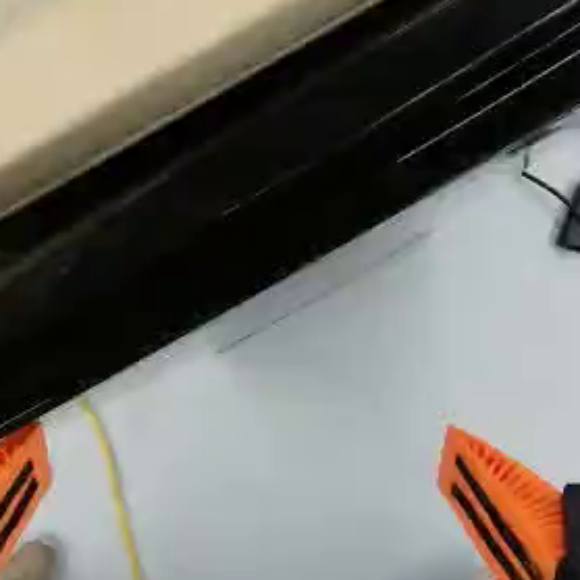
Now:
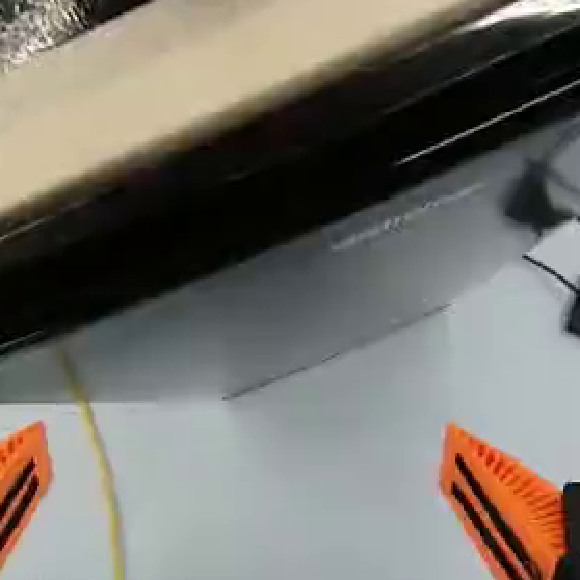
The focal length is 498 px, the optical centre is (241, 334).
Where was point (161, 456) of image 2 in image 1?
[150, 403]
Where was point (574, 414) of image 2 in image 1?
[563, 332]
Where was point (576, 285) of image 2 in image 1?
[568, 197]
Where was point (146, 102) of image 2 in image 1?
[4, 101]
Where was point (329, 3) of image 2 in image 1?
out of view
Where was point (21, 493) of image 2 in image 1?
on the gripper
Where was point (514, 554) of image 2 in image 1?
on the gripper
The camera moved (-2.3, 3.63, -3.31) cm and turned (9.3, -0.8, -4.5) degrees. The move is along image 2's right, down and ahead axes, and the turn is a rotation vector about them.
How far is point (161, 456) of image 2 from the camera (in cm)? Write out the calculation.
Match in image 1: (150, 403)
Lens distortion: small
Corrected for the turn = (150, 403) rotated by (-9.3, 0.8, 4.5) degrees = (146, 480)
Disparity in y = 480 - 456 = 24 px
Pixels from centre = 480 - 334 = 146 px
Depth = (focal length * move down - pixels from centre * move ahead) / disparity = (498 * 3.63 - 146 * (-3.31)) / 24 = (1807.74 - (-483.26)) / 24 = 2291 / 24 = 95.5 cm
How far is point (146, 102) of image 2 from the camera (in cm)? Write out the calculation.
Match in image 1: (4, 101)
Lens distortion: small
Corrected for the turn = (4, 101) rotated by (-9.3, 0.8, 4.5) degrees = (41, 178)
Disparity in x = 41 - 146 = -105 px
Pixels from centre = 41 - 241 = -200 px
Depth = (focal length * move right - pixels from centre * move ahead) / disparity = (498 * (-2.3) - (-200) * (-3.31)) / (-105) = (-1145.4 - 662) / (-105) = -1807.4 / (-105) = 17.2 cm
